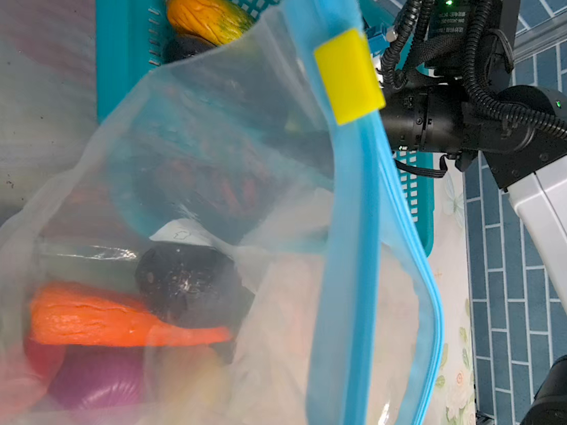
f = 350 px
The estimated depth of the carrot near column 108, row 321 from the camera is 245 mm.
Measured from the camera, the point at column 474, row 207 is 734 mm away.
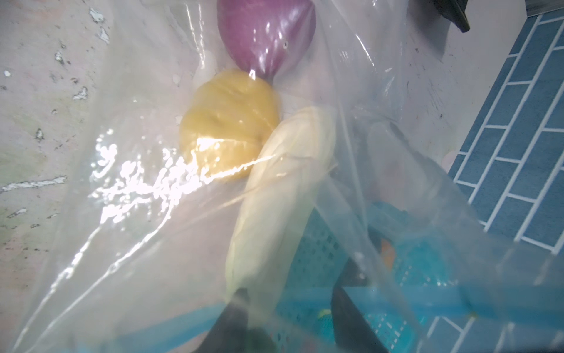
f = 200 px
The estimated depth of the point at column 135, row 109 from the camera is 158 mm.
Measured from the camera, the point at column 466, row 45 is 334 mm away.
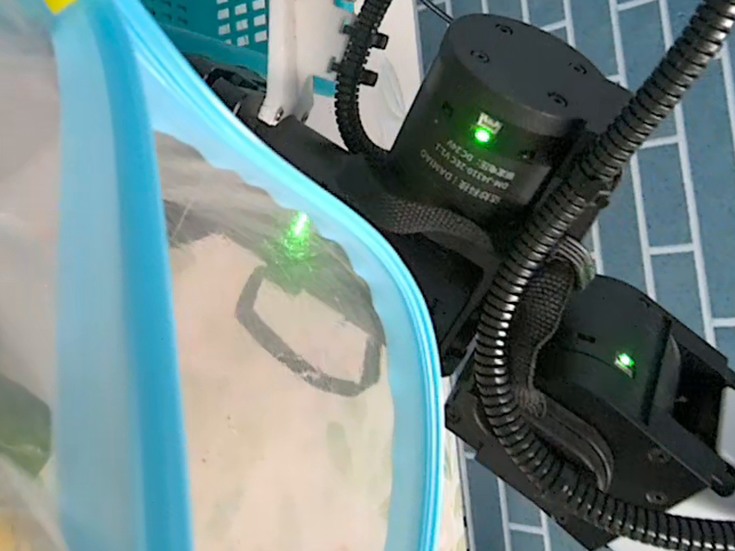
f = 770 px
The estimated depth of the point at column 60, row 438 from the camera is 112 mm.
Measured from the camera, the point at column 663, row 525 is 276 mm away.
